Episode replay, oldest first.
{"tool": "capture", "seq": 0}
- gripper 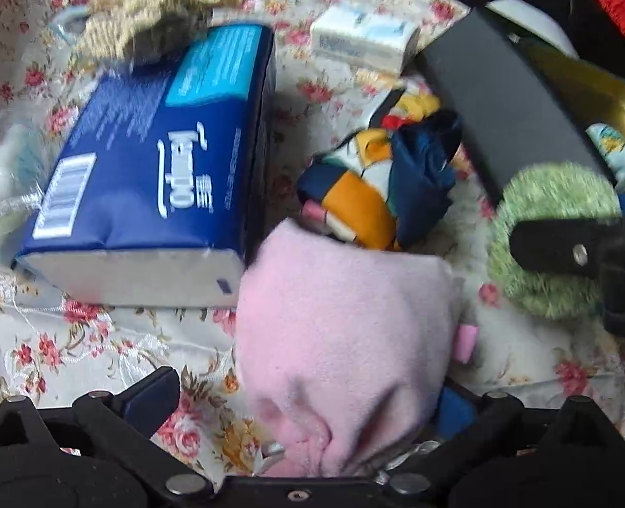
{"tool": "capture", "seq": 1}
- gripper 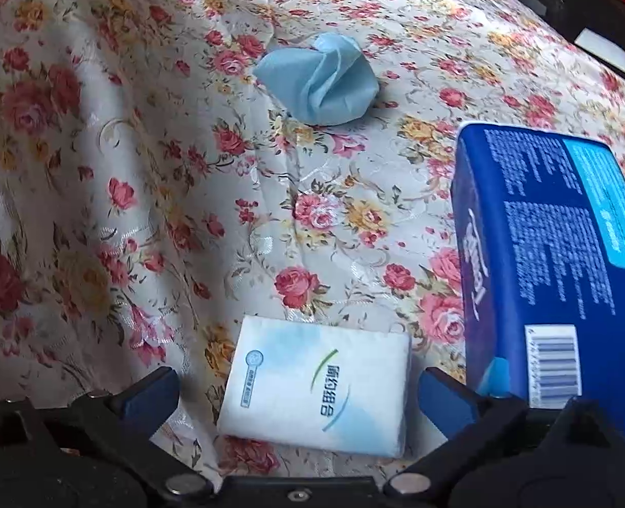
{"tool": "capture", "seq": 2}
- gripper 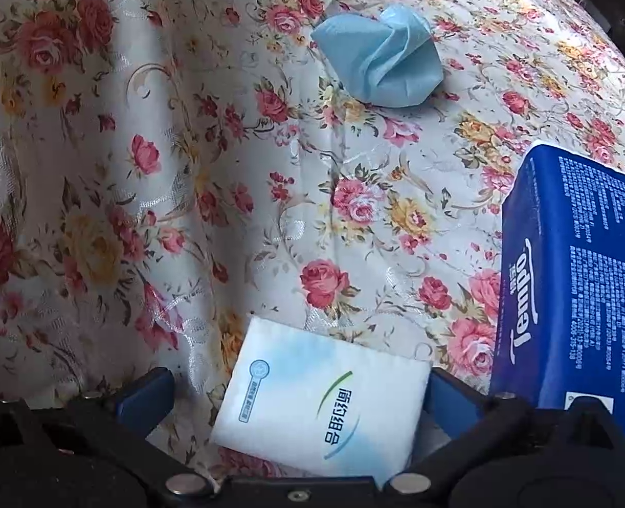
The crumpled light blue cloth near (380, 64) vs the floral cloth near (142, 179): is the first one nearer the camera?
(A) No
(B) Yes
A
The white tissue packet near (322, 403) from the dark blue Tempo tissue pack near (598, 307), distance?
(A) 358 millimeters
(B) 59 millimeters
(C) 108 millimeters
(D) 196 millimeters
C
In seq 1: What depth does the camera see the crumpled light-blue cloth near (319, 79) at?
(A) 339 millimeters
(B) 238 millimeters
B
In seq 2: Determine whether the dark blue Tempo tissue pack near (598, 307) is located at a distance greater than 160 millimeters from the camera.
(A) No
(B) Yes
A
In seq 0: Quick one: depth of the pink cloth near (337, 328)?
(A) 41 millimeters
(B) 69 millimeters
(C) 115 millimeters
C
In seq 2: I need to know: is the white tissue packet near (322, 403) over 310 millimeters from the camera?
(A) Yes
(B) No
B
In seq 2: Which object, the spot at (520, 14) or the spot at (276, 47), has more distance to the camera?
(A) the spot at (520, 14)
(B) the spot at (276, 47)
A
